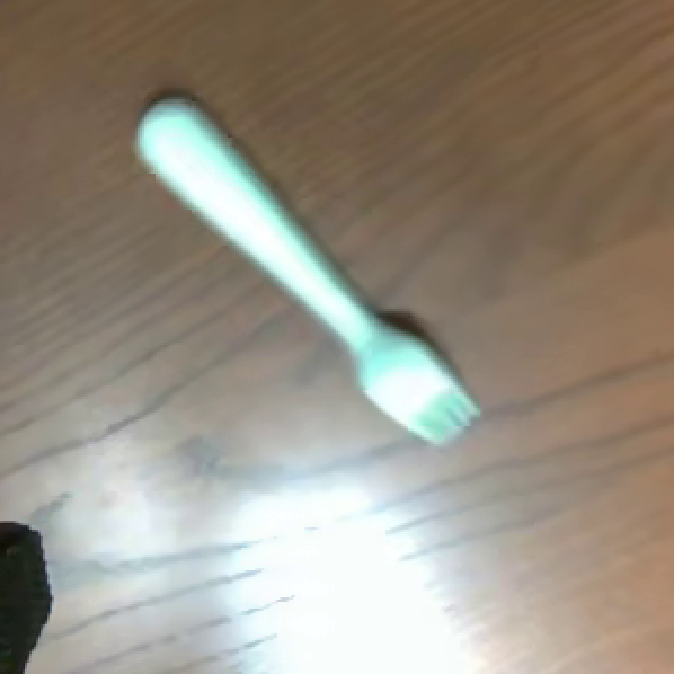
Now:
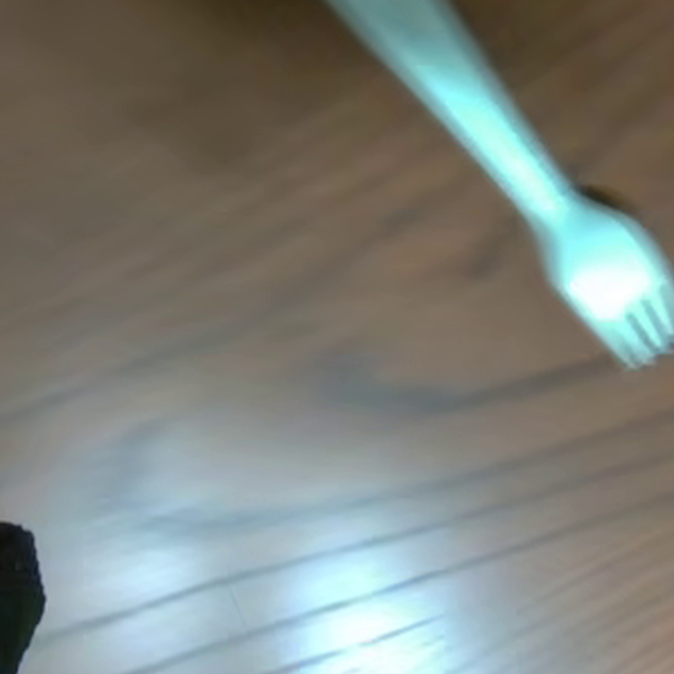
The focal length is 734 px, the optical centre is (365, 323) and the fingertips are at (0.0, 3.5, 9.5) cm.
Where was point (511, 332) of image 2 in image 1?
[339, 421]
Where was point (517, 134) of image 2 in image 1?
[327, 277]
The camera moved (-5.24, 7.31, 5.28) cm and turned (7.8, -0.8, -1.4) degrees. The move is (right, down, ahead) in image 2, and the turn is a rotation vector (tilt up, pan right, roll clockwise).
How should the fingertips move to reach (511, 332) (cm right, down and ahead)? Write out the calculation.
Match in image 1: (339, 421)
Lens distortion: small
With the camera's turn undone = (339, 421) rotated by (-7.8, 0.8, 1.4) degrees = (345, 525)
Disparity in y = 525 - 332 = 193 px
Pixels from centre = 525 - 323 = 202 px
Depth = (focal length * move down - pixels from centre * move ahead) / disparity = (734 * 7.31 - 202 * 5.28) / 193 = (5365.54 - 1066.56) / 193 = 4298.98 / 193 = 22.3 cm
Right of the camera = (x - centre x) * depth / focal length = (511 - 365) * 22.3 / 734 = 4.4 cm
Down from the camera = (y - centre y) * depth / focal length = (332 - 323) * 22.3 / 734 = 0.3 cm
Offset = (right, down, depth) - fingertips = (4.4, 0.3, 22.3) - (0.0, 3.5, 9.5) = (4.4, -3.2, 12.8) cm
Would closing now pinch that exact spot? no
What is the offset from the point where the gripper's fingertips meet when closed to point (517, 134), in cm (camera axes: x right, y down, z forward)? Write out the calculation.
Match in image 1: (327, 277)
Lens distortion: small
With the camera's turn undone = (327, 277) rotated by (-7.8, 0.8, 1.4) degrees = (337, 376)
Disparity in y = 376 - 134 = 242 px
Pixels from centre = 376 - 323 = 53 px
Depth = (focal length * move down - pixels from centre * move ahead) / disparity = (734 * 7.31 - 53 * 5.28) / 242 = (5365.54 - 279.84) / 242 = 5085.7 / 242 = 21.0 cm
Right of the camera = (x - centre x) * depth / focal length = (517 - 365) * 21.0 / 734 = 4.3 cm
Down from the camera = (y - centre y) * depth / focal length = (134 - 323) * 21.0 / 734 = -5.4 cm
Offset = (right, down, depth) - fingertips = (4.3, -5.4, 21.0) - (0.0, 3.5, 9.5) = (4.3, -8.9, 11.5) cm
Would closing now pinch that exact spot? no
